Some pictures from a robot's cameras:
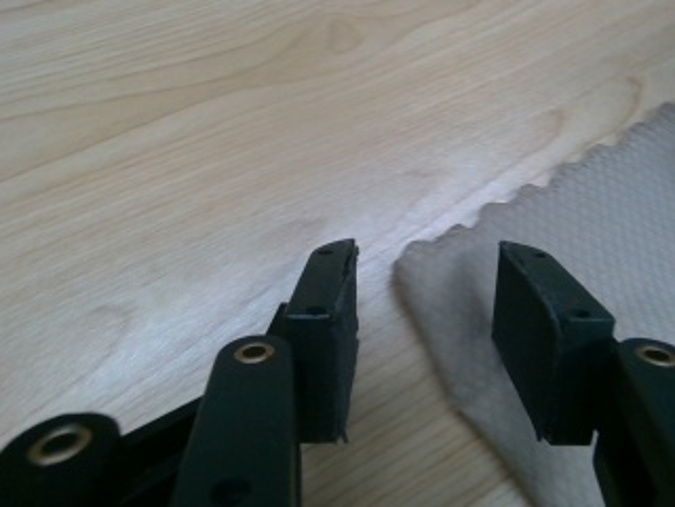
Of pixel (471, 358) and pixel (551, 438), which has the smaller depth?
pixel (551, 438)
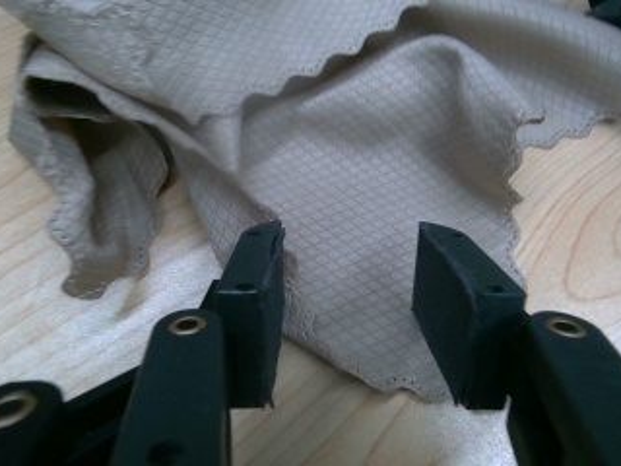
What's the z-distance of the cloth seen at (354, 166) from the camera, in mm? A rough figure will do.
about 113 mm
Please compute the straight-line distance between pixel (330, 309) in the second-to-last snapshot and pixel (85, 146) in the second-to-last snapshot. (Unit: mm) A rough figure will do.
about 99 mm
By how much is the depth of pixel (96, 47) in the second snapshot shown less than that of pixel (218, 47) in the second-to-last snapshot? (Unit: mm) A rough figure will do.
61 mm
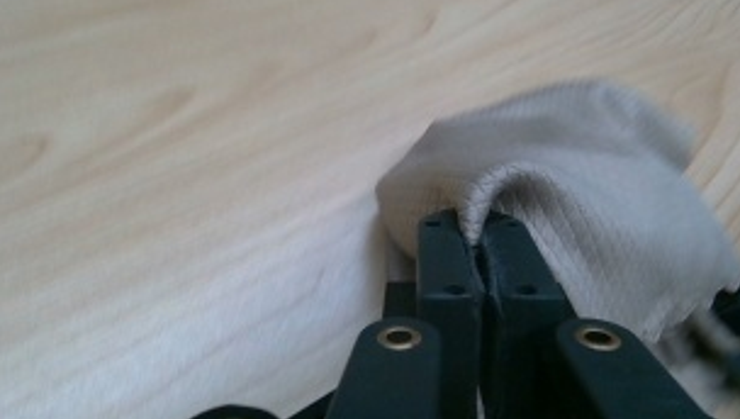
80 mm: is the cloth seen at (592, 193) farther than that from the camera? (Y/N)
Y
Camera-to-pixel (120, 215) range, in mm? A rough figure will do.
about 173 mm
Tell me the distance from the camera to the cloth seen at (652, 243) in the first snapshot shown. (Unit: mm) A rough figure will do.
about 119 mm
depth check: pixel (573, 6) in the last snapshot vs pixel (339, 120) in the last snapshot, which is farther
pixel (573, 6) in the last snapshot
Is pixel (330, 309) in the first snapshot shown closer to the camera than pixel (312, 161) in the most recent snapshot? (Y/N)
Y
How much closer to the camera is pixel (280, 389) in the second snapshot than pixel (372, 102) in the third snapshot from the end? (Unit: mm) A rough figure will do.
36 mm
